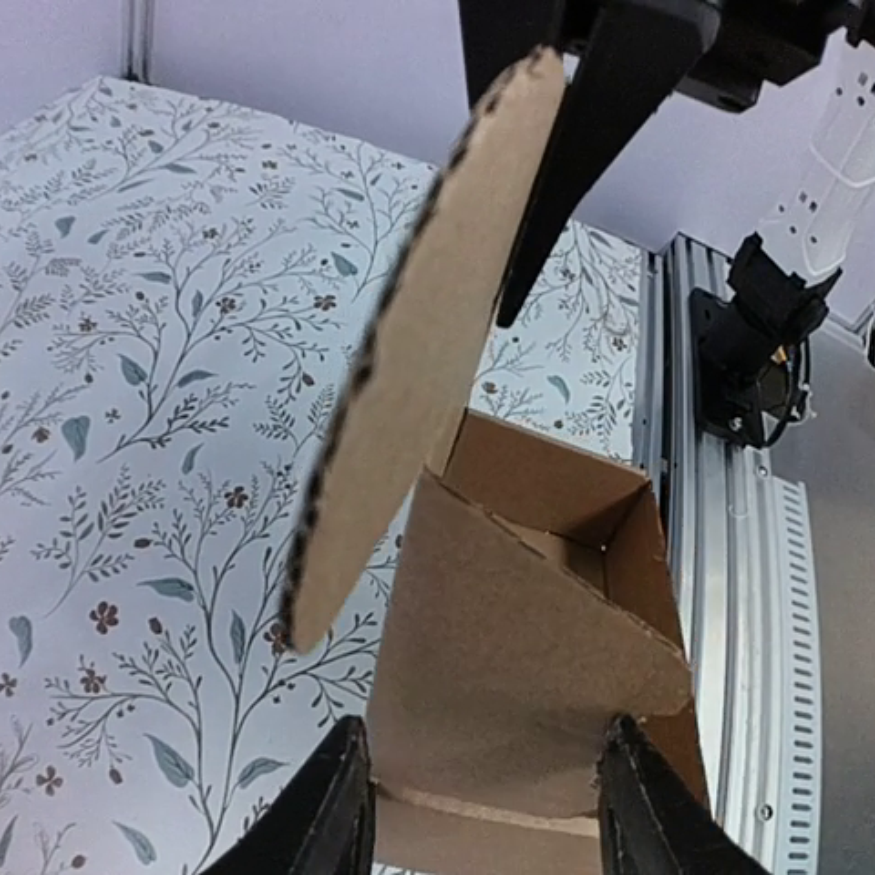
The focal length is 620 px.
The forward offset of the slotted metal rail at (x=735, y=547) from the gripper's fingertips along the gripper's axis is 0.294 meters.
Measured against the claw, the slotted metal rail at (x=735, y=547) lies right.
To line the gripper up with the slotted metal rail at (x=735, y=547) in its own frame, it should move 0.185 meters to the right and 0.176 meters down.
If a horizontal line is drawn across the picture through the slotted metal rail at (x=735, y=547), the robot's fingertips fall below it.
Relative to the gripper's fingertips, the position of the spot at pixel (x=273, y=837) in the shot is lower.
